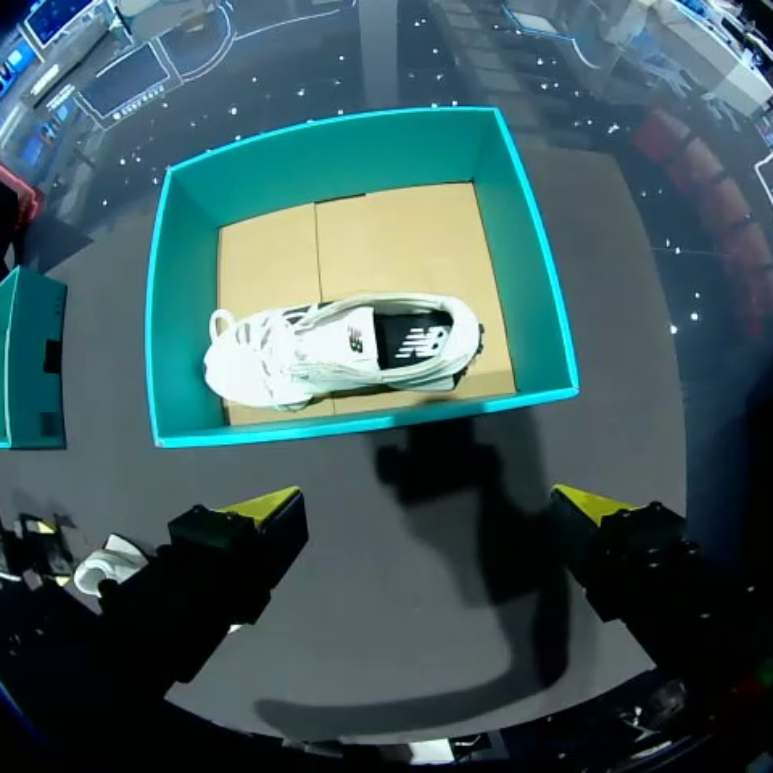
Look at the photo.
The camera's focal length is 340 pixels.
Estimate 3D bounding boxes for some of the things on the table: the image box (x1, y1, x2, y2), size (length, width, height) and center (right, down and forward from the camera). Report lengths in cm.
- teal box: [145, 108, 578, 448]; [38.0, 31.1, 13.6]; [-5.4, -11.6, 32.6] cm

